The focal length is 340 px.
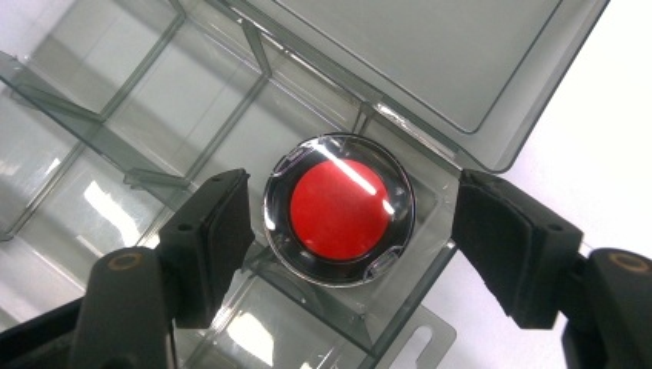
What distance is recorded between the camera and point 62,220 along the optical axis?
146 mm

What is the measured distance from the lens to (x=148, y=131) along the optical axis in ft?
0.484

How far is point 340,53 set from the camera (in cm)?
15.0

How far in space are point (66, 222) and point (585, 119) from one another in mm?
234

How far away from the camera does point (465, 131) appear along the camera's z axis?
14.8 cm

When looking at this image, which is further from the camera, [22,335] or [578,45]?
[578,45]

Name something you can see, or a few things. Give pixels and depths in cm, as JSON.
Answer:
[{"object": "round red disc", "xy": [340, 209], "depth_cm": 13.2}]

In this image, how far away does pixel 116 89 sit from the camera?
0.149 metres

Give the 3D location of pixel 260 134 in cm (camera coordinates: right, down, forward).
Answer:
(-2.8, -2.2, 14.7)

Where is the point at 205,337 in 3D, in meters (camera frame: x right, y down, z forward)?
(-0.051, 0.065, 0.142)

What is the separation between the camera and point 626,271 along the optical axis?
0.184 feet

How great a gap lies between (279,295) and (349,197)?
0.053 meters

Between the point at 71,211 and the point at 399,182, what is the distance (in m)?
0.142

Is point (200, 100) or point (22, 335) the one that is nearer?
point (22, 335)

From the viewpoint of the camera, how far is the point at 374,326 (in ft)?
0.465

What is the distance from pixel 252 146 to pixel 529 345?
0.147 meters

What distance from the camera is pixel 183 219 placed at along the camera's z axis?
0.072 m
